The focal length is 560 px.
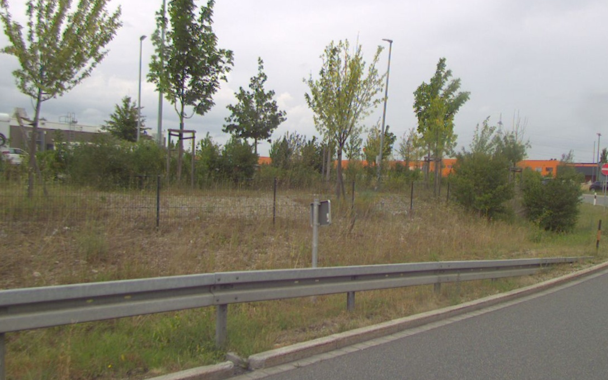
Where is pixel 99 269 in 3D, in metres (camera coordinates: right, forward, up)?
(-3.11, 8.49, -1.17)

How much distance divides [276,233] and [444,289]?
4932 millimetres

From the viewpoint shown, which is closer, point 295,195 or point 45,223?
point 45,223

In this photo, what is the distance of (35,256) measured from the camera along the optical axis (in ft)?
28.0

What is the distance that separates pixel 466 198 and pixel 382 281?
14.7 metres

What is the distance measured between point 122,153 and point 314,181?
7.46 meters

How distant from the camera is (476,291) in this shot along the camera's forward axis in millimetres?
8560

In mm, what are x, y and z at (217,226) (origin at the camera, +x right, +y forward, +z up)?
(-1715, 11068, -703)

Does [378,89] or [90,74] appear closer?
[90,74]

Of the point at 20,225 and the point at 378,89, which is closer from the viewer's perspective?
the point at 20,225

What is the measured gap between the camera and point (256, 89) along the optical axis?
93.2 ft

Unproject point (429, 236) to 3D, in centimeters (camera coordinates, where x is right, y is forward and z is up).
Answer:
(307, 1348, -110)

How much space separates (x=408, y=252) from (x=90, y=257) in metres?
6.86

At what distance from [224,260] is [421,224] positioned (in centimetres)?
750

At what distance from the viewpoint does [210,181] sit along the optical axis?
18764 mm

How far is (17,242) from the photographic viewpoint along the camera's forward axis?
29.4 feet

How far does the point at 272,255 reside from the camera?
1021cm

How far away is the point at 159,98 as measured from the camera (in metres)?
20.2

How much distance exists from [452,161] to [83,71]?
14.8 metres

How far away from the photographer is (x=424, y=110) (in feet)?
92.2

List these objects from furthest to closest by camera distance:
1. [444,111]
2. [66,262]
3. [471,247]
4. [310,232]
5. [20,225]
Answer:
[444,111]
[471,247]
[310,232]
[20,225]
[66,262]

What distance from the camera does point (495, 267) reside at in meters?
9.57

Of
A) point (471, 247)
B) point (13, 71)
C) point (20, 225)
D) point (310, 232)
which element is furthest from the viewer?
point (471, 247)
